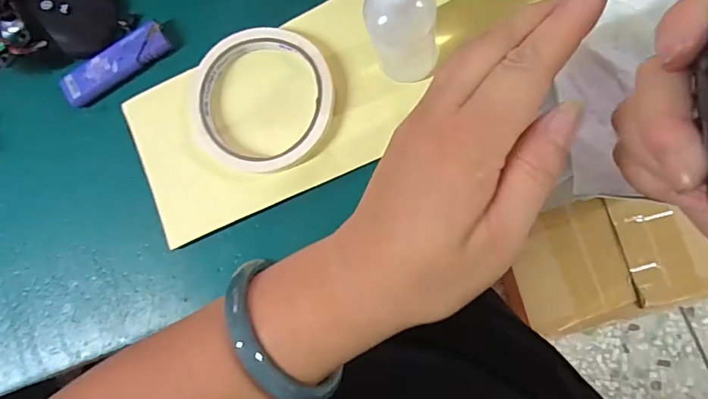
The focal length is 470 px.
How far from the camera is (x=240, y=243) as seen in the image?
12.05 inches

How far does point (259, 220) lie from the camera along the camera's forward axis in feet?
1.001

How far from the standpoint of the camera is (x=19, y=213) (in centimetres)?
32.9

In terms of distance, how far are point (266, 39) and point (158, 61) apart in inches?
3.18

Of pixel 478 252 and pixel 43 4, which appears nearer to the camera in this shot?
pixel 478 252

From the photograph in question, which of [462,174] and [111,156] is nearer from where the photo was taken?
[462,174]

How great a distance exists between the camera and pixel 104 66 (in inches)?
12.48

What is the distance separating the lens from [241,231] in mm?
305

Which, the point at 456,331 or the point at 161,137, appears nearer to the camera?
the point at 161,137

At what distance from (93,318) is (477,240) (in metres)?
0.271

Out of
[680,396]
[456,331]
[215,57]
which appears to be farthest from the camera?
[680,396]

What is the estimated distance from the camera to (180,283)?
1.010 feet

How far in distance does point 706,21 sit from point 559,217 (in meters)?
0.710

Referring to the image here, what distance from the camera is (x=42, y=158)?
32.6cm

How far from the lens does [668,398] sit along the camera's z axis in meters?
0.917

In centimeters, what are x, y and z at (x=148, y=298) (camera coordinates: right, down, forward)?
(-13.7, 6.6, 31.2)

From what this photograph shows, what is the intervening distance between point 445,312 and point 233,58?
218 mm

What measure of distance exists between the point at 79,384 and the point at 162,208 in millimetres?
121

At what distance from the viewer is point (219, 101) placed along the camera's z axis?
0.314 meters

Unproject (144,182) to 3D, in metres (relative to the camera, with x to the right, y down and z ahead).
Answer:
(-0.142, -0.012, 0.316)

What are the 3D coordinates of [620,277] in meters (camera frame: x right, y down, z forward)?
(0.454, 0.132, 0.798)

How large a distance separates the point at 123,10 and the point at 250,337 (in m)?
0.260

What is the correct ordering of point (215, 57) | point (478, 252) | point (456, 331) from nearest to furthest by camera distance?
point (478, 252) → point (215, 57) → point (456, 331)
